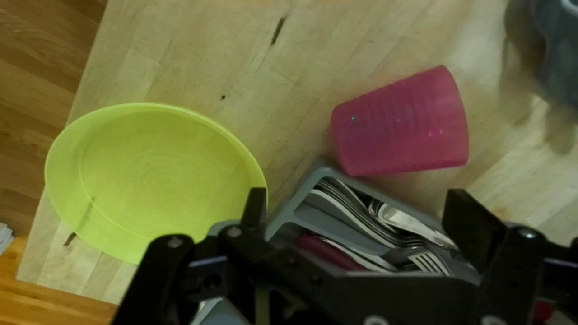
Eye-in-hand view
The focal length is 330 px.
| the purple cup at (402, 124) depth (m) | 0.198 |
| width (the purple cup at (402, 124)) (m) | 0.060 |
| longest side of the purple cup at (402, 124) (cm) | 8.6 |
